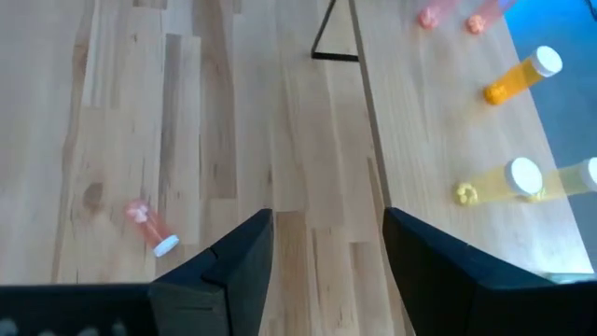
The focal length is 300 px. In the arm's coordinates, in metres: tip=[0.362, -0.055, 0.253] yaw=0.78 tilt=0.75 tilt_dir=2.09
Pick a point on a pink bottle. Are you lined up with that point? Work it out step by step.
Pink bottle: pixel (152, 229)
Going straight down, the gripper lands at: (260, 261)
Offset right in the image ≈ -0.121 m
Offset up in the image ≈ 0.031 m
Image right, in the arm's axes = (cos(yaw), sin(yaw)) = (cos(0.78), sin(0.78)) = (0.711, 0.703)
Image up, in the arm's axes = (-sin(yaw), cos(yaw)) = (-0.703, 0.711)
Move = offset right × image right + offset up × image up = -0.121 × (0.711, 0.703) + 0.031 × (-0.703, 0.711) = (-0.108, -0.063) m
New position = tip + move = (0.362, -0.055) + (-0.108, -0.063) = (0.254, -0.118) m
Length of the move = √((-0.108)² + (-0.063)²) = 0.125 m
Lined up (within 0.02 m)? 0.125 ≥ 0.02, so no
